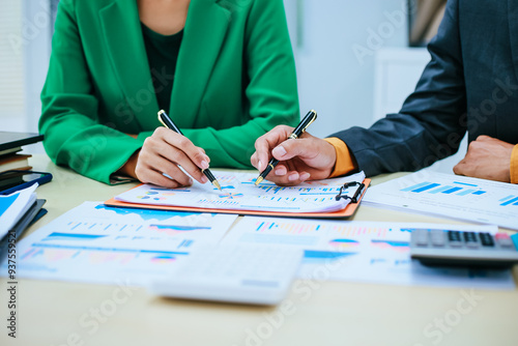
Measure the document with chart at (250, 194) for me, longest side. around 30.4cm
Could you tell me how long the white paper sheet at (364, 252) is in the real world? around 28.4cm
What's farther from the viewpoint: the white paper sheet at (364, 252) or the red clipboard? the red clipboard
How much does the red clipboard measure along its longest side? around 29.1cm
